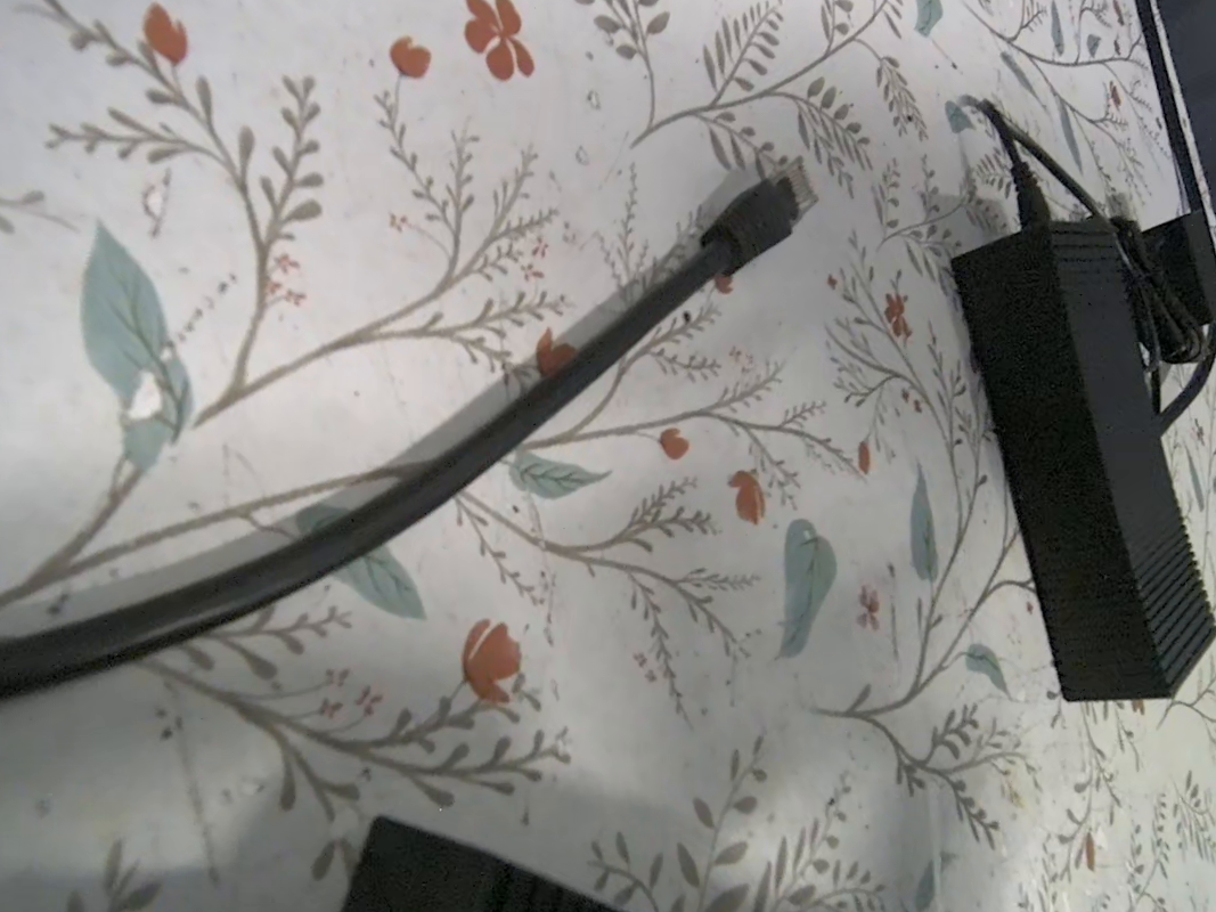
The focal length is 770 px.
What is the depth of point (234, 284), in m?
0.11
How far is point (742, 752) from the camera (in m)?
0.15
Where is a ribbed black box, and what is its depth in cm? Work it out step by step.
Position in the image: (1045, 298)
Edges: (1027, 229), (1148, 698)
Apparent size = √((1148 − 1027)² + (698 − 229)²) = 484 px
Real size ≈ 13.8 cm
Distance from the camera = focal length × real size ÷ apparent size = 770 × 13.8 ÷ 484 = 22.0 cm
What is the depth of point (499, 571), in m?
0.13
